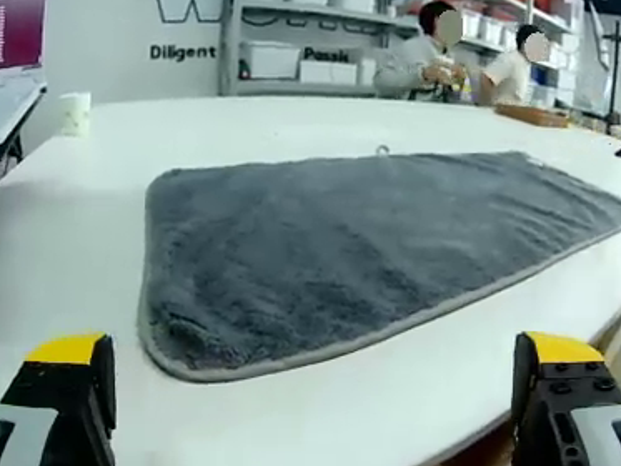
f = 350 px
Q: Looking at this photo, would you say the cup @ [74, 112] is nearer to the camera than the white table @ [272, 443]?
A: No.
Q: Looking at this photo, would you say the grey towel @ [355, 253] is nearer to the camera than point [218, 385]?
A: No.
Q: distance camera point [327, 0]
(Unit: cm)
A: That's 214 centimeters.
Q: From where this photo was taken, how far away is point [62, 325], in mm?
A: It's 184 millimeters away.
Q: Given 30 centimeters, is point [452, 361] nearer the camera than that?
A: Yes.
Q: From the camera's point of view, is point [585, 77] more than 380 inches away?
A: No.
